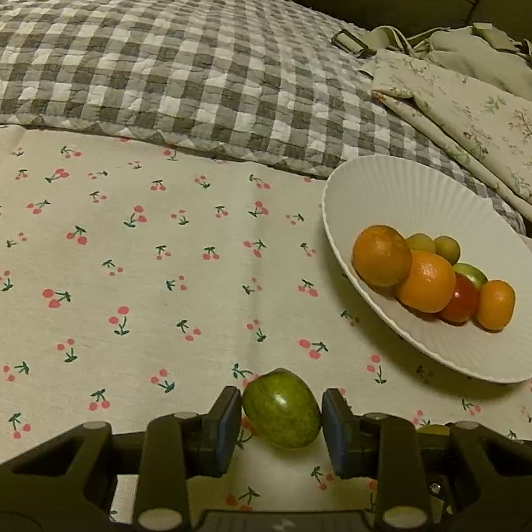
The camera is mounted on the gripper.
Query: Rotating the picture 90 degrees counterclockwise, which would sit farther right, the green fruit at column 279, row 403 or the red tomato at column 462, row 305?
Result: The green fruit.
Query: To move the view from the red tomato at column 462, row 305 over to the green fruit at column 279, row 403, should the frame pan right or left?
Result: Left.
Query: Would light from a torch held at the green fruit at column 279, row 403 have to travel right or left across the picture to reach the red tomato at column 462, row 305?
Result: Right.
